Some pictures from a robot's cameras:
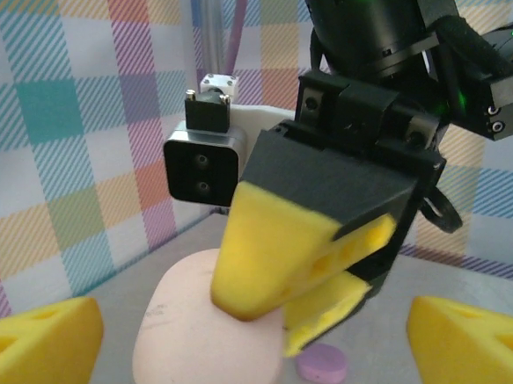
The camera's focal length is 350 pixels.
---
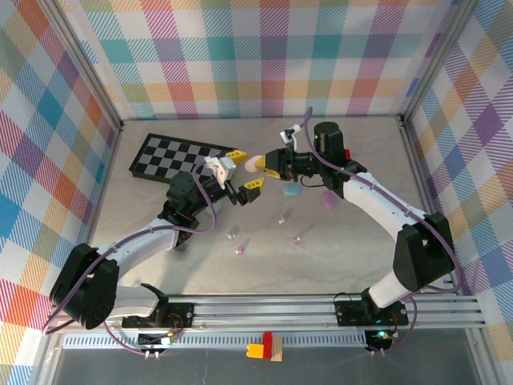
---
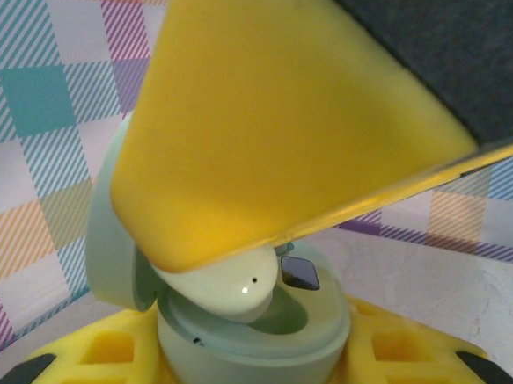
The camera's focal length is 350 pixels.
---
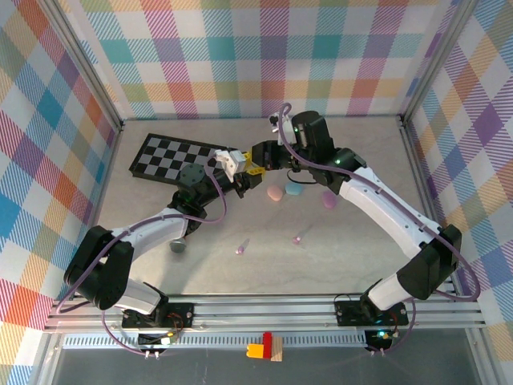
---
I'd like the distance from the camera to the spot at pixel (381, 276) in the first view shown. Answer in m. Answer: 0.147m
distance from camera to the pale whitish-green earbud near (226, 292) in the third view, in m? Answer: 0.057m
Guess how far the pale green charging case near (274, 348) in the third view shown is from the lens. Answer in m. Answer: 0.055m
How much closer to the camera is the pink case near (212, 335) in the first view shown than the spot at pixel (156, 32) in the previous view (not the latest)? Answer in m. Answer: 0.541m
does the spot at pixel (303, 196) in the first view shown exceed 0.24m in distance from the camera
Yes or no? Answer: no
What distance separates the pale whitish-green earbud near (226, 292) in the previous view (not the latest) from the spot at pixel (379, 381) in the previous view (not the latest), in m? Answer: 0.028m
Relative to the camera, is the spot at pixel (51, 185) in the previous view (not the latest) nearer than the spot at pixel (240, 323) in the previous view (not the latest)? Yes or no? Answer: no
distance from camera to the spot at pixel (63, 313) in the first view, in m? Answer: 0.078m
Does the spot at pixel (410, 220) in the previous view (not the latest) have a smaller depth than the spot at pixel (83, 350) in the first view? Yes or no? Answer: no
